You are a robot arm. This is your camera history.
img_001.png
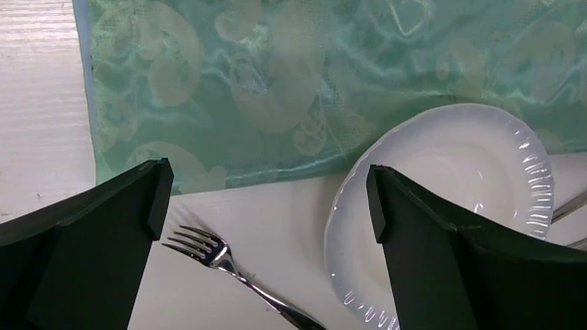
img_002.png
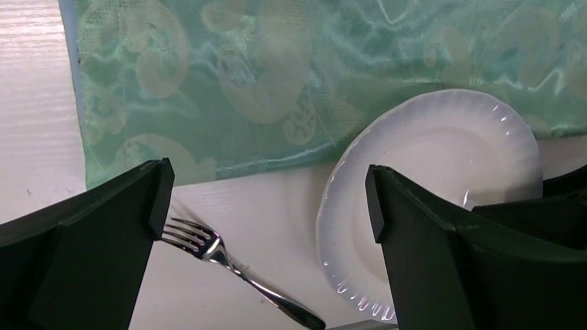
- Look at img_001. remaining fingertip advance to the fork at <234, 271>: 3.2 cm
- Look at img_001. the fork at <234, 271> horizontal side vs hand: left
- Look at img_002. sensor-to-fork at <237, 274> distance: 33.0 cm
